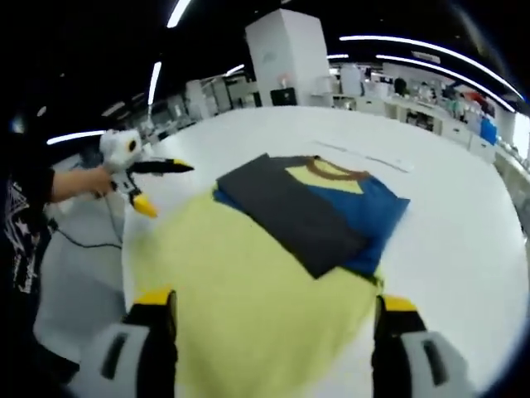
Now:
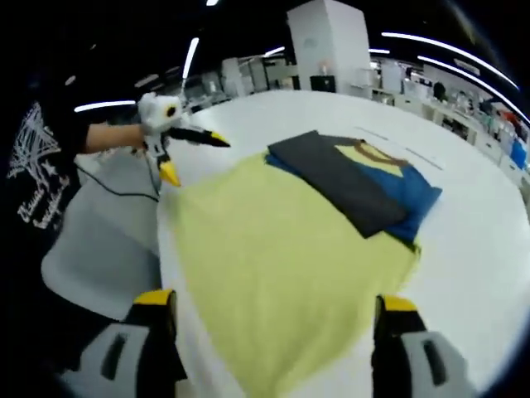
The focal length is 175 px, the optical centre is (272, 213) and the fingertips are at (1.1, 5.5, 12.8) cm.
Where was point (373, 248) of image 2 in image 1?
[326, 289]
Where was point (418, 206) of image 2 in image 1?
[381, 227]
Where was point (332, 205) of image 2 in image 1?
[279, 243]
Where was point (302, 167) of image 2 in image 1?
[248, 202]
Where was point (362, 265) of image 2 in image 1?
[312, 312]
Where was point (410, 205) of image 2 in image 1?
[371, 227]
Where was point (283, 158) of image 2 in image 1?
[230, 193]
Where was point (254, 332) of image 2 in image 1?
[215, 370]
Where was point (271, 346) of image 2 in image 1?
[232, 382]
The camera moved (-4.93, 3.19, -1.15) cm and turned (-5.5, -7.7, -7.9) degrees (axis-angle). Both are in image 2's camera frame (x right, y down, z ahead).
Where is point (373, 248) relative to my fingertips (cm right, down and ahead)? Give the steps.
Same point in image 1: (326, 289)
Lens distortion: too large to triangulate
Depth by eye ≈ 17.3 cm
Right of the camera ≈ 11.6 cm
Down from the camera ≈ 4.0 cm
Offset = (right, down, depth) - fingertips = (11.6, 4.0, 17.3) - (1.1, 5.5, 12.8) = (10.5, -1.5, 4.5) cm
Between the fingers? no
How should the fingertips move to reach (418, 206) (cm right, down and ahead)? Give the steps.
Same point in image 1: (381, 227)
Lens distortion: too large to triangulate
Depth by eye ≈ 18.8 cm
Right of the camera ≈ 21.3 cm
Down from the camera ≈ -1.0 cm
Offset = (right, down, depth) - fingertips = (21.3, -1.0, 18.8) - (1.1, 5.5, 12.8) = (20.2, -6.5, 6.0) cm
Between the fingers? no
